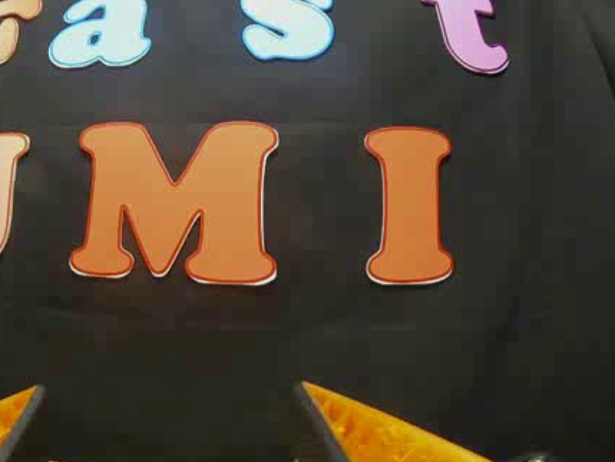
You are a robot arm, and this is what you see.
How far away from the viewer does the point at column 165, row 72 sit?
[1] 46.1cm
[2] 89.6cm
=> [2]
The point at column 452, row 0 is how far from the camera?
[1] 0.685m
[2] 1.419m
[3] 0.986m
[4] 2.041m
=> [3]
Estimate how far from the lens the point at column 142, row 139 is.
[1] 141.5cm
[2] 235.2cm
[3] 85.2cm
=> [3]
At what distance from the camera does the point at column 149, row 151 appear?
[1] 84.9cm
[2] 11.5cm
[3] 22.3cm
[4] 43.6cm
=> [1]
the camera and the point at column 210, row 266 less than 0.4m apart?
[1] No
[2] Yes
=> [1]
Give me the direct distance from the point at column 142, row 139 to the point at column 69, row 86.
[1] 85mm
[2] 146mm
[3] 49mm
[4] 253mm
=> [4]
